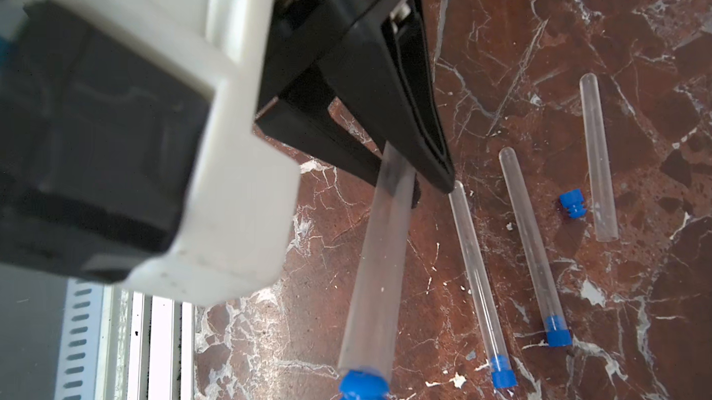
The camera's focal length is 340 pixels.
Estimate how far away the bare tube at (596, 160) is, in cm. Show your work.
True size: about 15.0 cm
Opposite edges: (586, 74), (607, 241)
Apparent size = sqrt((607 - 586)^2 + (241 - 74)^2) = 168 px
Distance = focal length * true size / apparent size = 340 * 15.0 / 168 = 30.4 cm
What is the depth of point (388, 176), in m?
0.136
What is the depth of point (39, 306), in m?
0.332
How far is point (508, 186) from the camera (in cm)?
29.9
